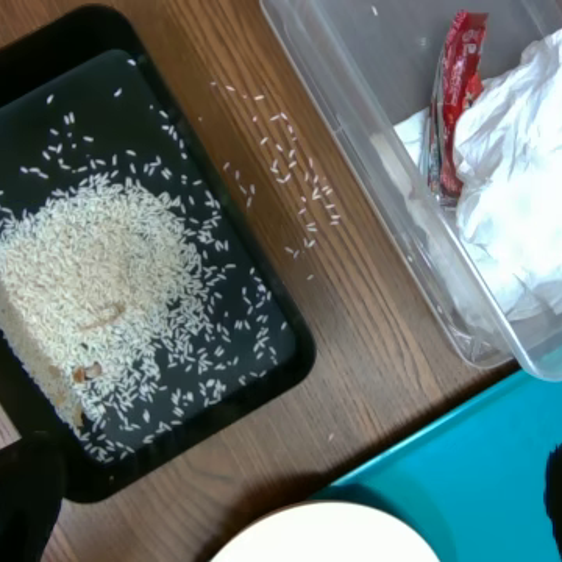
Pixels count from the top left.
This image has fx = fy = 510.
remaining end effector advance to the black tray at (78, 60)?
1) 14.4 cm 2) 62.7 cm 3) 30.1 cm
3
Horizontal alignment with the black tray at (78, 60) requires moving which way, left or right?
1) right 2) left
2
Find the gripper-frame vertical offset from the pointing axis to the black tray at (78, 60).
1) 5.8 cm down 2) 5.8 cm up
2
